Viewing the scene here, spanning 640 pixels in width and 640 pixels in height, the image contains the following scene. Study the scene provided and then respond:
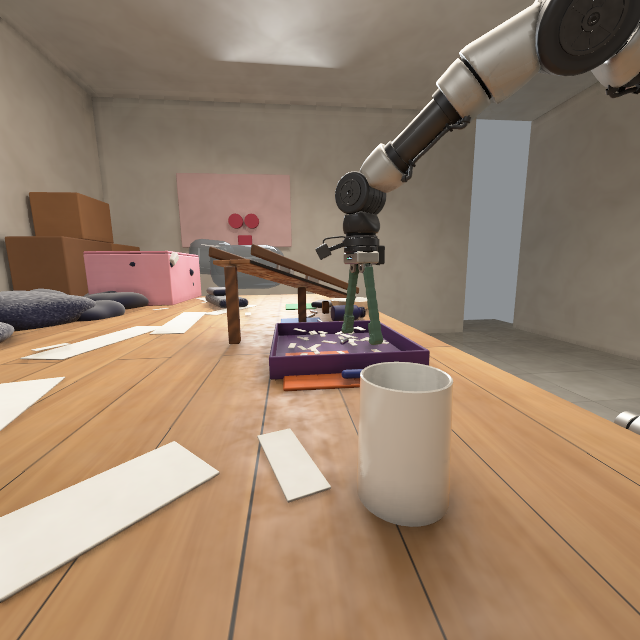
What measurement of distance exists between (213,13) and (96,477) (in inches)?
135.50

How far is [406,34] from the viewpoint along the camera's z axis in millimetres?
2752

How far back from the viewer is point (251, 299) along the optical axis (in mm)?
2426

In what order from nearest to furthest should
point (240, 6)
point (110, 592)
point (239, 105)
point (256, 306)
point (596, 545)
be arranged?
point (110, 592), point (596, 545), point (256, 306), point (240, 6), point (239, 105)

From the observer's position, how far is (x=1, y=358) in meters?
0.87

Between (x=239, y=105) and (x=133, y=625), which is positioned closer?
(x=133, y=625)

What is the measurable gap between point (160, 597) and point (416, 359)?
1.937ft

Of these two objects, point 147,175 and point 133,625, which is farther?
point 147,175

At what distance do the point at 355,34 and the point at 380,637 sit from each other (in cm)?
372.6

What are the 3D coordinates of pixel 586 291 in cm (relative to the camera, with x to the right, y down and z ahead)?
(315.9, -33.8, 370.7)

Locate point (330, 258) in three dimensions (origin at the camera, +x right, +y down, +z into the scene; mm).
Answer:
(143, -840, 4271)

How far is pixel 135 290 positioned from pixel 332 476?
2.12 meters

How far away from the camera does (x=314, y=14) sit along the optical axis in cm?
252.2

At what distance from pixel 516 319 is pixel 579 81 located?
2991 millimetres

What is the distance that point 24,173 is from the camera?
269.6 centimetres

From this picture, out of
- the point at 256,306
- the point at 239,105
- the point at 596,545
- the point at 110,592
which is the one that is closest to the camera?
the point at 110,592

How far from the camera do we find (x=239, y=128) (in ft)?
12.77

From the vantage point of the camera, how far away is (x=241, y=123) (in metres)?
3.88

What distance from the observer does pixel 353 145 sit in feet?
13.33

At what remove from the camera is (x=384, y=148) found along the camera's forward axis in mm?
517

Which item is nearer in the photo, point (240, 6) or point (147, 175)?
point (240, 6)

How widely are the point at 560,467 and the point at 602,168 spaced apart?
4610 mm

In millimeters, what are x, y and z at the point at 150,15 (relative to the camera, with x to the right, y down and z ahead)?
(-1361, -2444, 2510)
